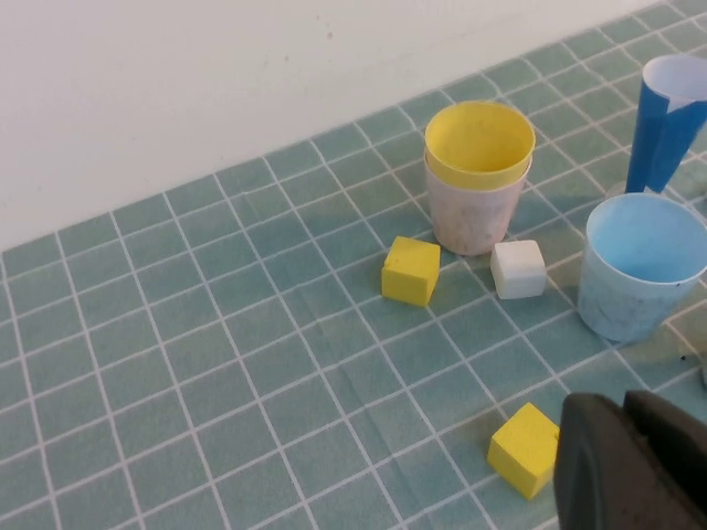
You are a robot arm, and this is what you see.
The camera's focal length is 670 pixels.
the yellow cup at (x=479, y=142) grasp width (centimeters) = 7.7
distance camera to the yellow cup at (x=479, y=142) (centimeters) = 52.1
